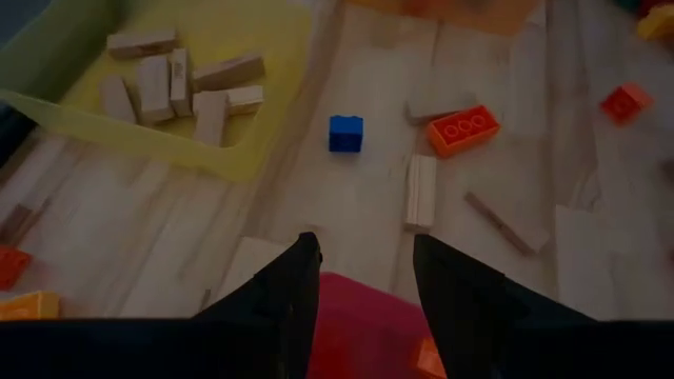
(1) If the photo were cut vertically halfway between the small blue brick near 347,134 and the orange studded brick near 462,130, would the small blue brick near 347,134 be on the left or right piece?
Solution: left
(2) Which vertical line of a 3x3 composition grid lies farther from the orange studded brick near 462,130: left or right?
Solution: left
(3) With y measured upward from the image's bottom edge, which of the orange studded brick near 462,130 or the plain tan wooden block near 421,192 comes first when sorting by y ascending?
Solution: the plain tan wooden block
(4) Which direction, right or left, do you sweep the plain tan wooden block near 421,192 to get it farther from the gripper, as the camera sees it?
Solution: right
